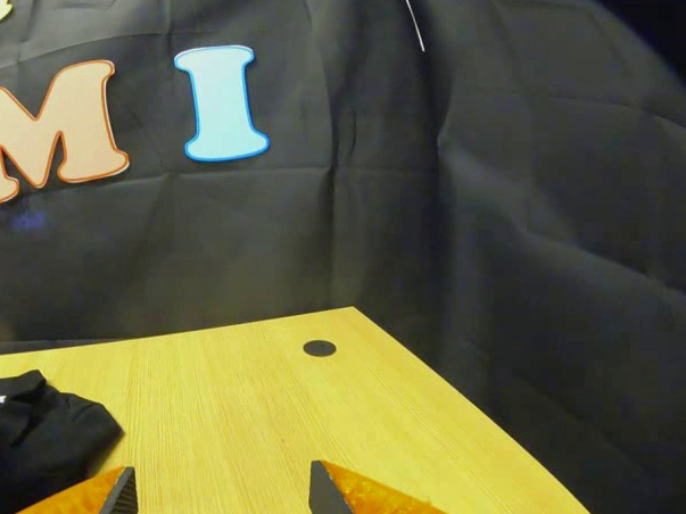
Which one is farther, camera-wise: the spot at pixel (415, 253) or the spot at pixel (226, 57)? -> spot at pixel (415, 253)
Which one is farther, camera-wise: the spot at pixel (424, 88) or the spot at pixel (124, 455)? -> spot at pixel (424, 88)
How far off is the spot at pixel (415, 102) from whoever took this picture? I need it in cm. A rough figure will do. Leave out the unit. -> 82
I want to know how far the spot at pixel (290, 162) is from the camera. I need it in cm. A rough figure will do. Leave out the unit. -> 74
What's the depth to the spot at pixel (394, 190)? I need it in cm. A rough figure will do. Leave out the unit. -> 84
So how far is the spot at pixel (415, 253) from the spot at pixel (226, 57)? I need it in cm. A rough figure will do. Leave out the unit. -> 63
